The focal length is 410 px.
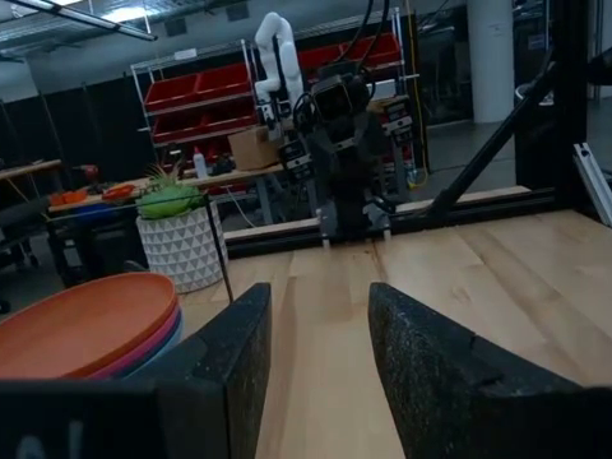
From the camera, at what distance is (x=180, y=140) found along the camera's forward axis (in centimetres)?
349.7

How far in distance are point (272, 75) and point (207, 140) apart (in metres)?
1.092

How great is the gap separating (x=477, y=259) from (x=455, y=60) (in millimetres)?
5315

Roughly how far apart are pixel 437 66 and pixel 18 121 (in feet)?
15.880

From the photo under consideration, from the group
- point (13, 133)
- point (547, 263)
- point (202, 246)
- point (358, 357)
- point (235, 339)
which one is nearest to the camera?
point (235, 339)

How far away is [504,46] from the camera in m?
4.971

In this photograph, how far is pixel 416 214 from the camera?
0.727 m

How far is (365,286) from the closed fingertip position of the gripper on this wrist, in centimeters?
45.6

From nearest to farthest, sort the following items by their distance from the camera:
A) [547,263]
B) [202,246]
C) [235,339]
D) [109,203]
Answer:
[235,339] < [547,263] < [202,246] < [109,203]

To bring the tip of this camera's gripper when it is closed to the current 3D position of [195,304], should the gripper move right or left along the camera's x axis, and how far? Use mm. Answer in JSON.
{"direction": "left", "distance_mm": 169}

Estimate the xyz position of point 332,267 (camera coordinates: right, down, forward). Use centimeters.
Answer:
(3.9, 5.8, 63.8)

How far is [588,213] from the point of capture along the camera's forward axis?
2.187ft

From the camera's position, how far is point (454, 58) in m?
5.160

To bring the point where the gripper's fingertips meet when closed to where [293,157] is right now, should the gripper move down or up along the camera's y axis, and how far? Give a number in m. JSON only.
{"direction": "up", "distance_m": 0.119}

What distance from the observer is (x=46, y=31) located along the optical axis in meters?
4.709

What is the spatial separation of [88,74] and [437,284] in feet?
17.926

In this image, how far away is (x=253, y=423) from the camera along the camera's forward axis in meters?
0.081

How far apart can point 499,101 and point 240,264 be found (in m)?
5.341

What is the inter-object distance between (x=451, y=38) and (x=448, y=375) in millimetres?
5835

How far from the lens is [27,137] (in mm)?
4221

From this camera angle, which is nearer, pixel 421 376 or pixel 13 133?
pixel 421 376

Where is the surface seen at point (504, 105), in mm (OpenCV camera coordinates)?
(2432, -1527, 5158)

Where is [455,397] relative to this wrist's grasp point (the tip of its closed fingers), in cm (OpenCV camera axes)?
(1.7, 0.6, -4.6)

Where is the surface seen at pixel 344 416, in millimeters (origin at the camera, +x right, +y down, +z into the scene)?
(31, 150, 330)

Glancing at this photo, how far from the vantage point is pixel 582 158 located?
65.2 centimetres

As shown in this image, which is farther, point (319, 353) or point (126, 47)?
point (126, 47)

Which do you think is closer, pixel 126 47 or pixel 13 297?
pixel 13 297
